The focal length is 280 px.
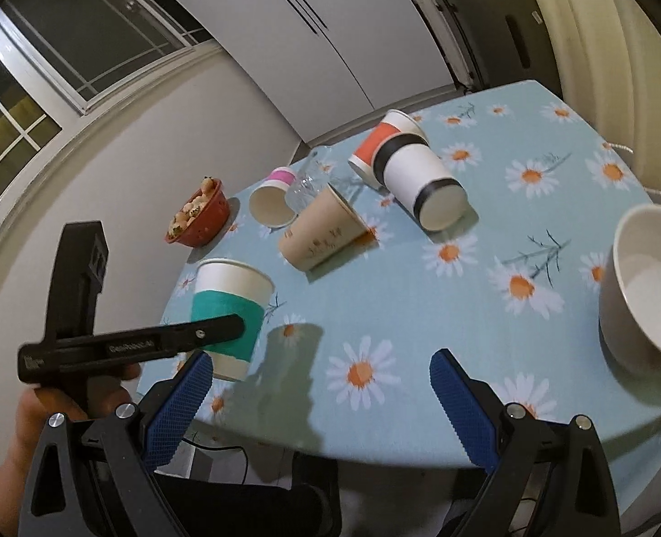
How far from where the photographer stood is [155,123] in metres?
0.820

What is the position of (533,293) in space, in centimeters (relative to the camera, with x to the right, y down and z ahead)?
(15.8, 1.7, 17.5)

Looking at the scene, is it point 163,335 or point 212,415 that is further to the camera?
point 212,415

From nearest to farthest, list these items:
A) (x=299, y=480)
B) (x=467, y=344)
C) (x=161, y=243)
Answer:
(x=467, y=344), (x=299, y=480), (x=161, y=243)

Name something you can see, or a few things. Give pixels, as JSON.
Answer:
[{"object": "grey bowl", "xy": [646, 285]}]

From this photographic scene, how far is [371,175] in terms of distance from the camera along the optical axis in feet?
1.054

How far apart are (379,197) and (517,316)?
0.225 metres

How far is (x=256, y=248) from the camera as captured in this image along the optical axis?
17.36 inches

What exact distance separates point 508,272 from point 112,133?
110.7 centimetres

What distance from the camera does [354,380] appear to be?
221 mm

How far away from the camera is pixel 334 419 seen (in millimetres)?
208

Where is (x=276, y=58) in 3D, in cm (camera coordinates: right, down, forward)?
(-28.8, -118.4, 122.4)

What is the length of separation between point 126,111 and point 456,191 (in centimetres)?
110.5

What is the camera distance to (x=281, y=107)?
4.888 feet

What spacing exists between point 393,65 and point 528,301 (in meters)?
1.534

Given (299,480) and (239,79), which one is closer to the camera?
(299,480)

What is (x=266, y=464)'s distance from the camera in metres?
0.655

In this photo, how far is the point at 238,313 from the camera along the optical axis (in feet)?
0.674
